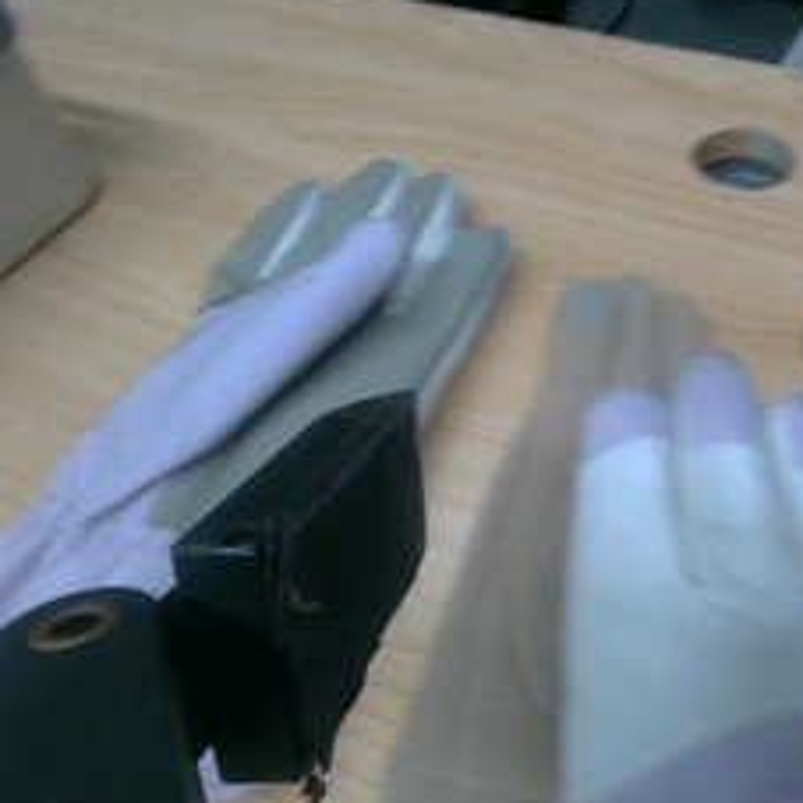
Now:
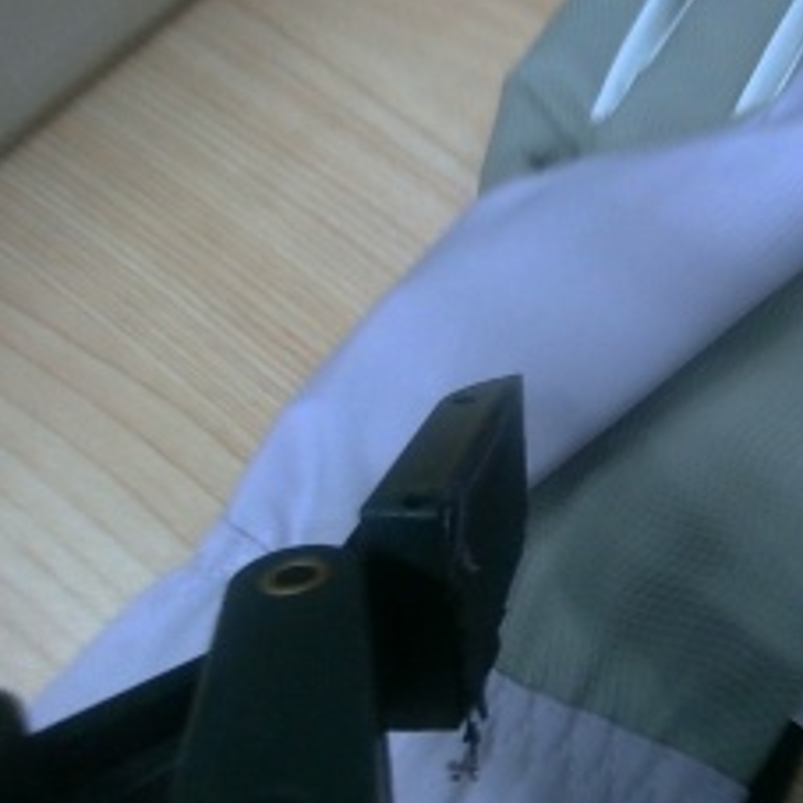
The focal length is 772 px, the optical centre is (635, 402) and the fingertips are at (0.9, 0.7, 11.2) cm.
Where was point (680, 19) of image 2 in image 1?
[314, 220]
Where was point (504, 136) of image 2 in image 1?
[209, 293]
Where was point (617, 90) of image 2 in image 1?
[276, 261]
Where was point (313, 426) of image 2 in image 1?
[92, 452]
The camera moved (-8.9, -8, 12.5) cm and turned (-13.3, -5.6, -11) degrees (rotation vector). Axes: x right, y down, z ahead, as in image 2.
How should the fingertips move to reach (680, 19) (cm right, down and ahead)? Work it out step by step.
Match in image 1: (314, 220)
Lens distortion: small
Corrected for the turn = (314, 220) rotated by (13.3, 5.6, 11) degrees = (434, -30)
Disparity in x = 434 - 680 = -246 px
Pixels from centre = 434 - 635 = -201 px
Depth = (focal length * move right - pixels from centre * move ahead) / disparity = (772 * (-8.9) - (-201) * 12.5) / (-246) = (-6870.8 - (-2512.5)) / (-246) = -4358.3 / (-246) = 17.7 cm
Right of the camera = (x - centre x) * depth / focal length = (680 - 635) * 17.7 / 772 = 1.0 cm
Down from the camera = (y - centre y) * depth / focal length = (19 - 402) * 17.7 / 772 = -8.8 cm
Offset = (right, down, depth) - fingertips = (1.0, -8.8, 17.7) - (0.9, 0.7, 11.2) = (0.1, -9.5, 6.5) cm
Is that point where the fingertips would close? no
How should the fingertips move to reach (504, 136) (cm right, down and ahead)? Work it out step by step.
Match in image 1: (209, 293)
Lens distortion: small
Corrected for the turn = (209, 293) rotated by (13.3, 5.6, 11) degrees = (322, 35)
Disparity in x = 322 - 504 = -182 px
Pixels from centre = 322 - 635 = -313 px
Depth = (focal length * move right - pixels from centre * move ahead) / disparity = (772 * (-8.9) - (-313) * 12.5) / (-182) = (-6870.8 - (-3912.5)) / (-182) = -2958.3 / (-182) = 16.3 cm
Right of the camera = (x - centre x) * depth / focal length = (504 - 635) * 16.3 / 772 = -2.8 cm
Down from the camera = (y - centre y) * depth / focal length = (136 - 402) * 16.3 / 772 = -5.6 cm
Offset = (right, down, depth) - fingertips = (-2.8, -5.6, 16.3) - (0.9, 0.7, 11.2) = (-3.7, -6.3, 5.1) cm
Is that point where the fingertips would close? no
